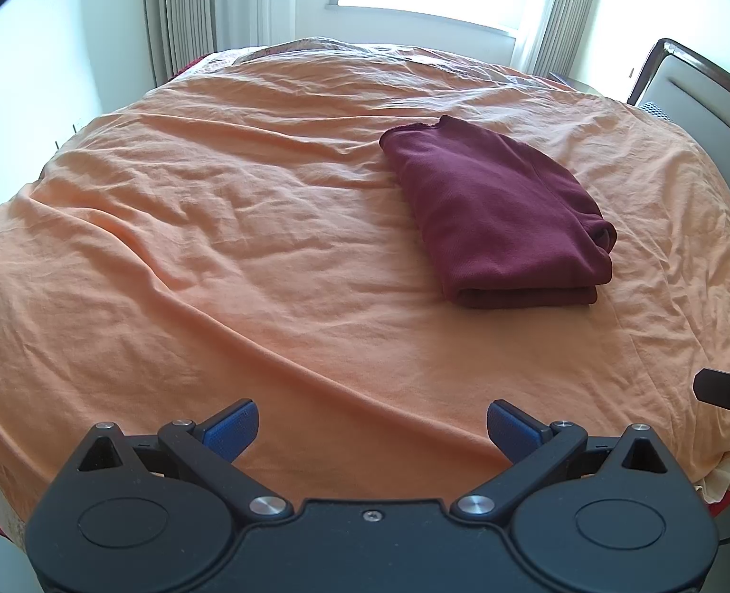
Camera-to-orange bed sheet near [225, 256] range (cm)? Digits only.
31.9
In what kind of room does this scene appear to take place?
A bedroom
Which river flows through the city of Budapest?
The Danube
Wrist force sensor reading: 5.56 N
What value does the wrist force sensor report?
5.56 N
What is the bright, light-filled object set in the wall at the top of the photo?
A window
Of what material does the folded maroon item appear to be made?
It appears to be made of a soft fabric, possibly fleece.
